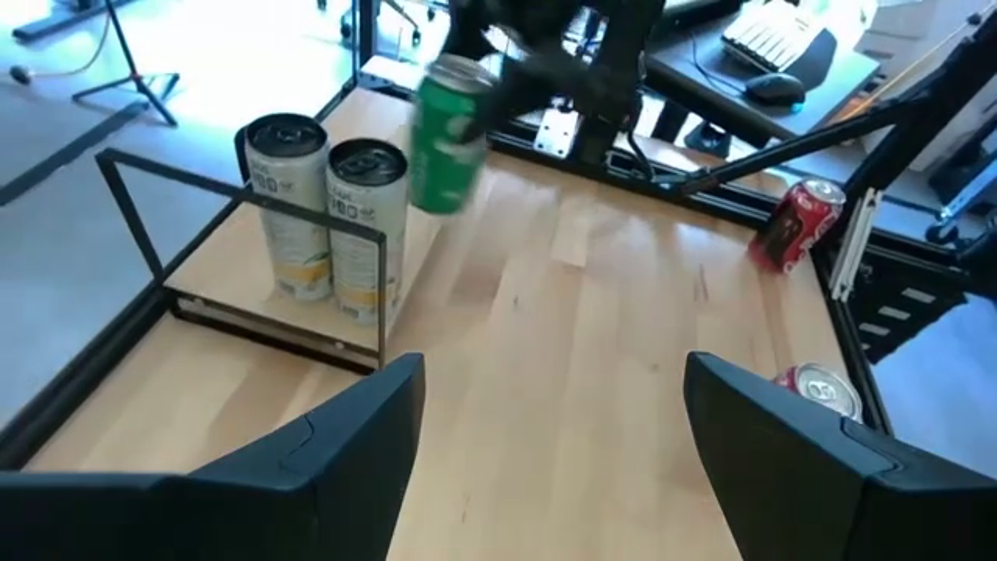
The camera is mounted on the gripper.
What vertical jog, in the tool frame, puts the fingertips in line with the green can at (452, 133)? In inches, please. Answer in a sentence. Jog 1.3 inches up.
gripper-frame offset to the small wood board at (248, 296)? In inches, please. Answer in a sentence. Move the gripper 9.2 inches left, 4.1 inches down and 12.3 inches forward.
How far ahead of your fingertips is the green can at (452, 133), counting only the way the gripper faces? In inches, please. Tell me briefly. 12.1 inches from the fingertips.
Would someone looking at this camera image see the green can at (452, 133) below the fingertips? No.
